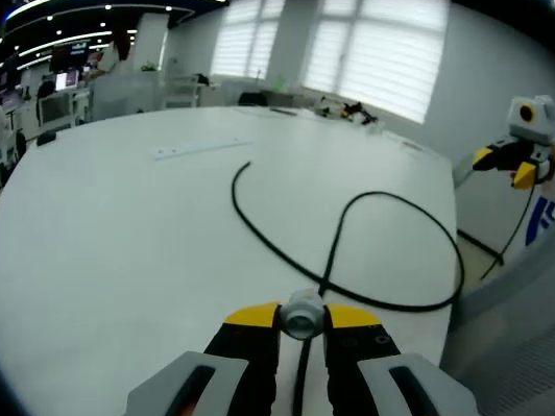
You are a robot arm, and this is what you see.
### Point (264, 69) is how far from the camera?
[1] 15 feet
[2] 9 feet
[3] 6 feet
[2]

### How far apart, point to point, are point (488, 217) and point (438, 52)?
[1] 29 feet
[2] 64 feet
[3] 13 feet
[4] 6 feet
[4]

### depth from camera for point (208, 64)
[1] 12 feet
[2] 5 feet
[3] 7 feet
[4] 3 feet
[1]

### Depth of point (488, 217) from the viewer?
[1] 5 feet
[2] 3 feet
[1]

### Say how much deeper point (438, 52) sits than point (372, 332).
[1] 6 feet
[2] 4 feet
[2]

